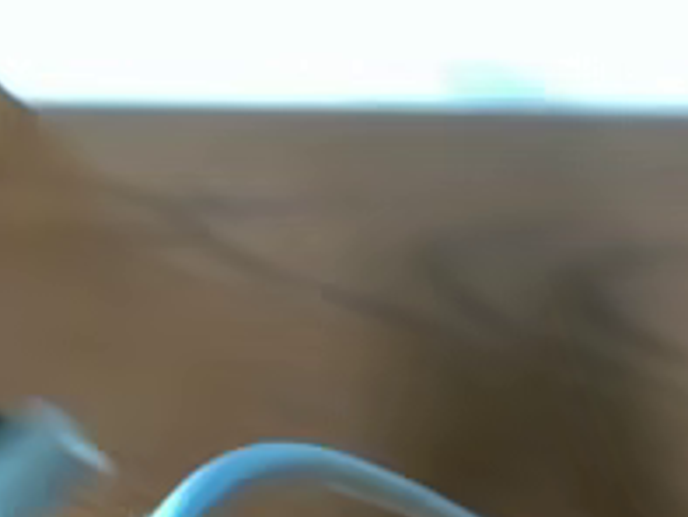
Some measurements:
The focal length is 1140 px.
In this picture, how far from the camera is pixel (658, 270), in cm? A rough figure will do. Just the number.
55

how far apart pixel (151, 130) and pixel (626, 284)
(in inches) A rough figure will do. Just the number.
16

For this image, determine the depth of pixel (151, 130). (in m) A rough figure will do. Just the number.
0.85

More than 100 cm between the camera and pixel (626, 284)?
nope

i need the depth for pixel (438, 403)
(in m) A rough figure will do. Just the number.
0.57

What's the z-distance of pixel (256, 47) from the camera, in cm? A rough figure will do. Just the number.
72

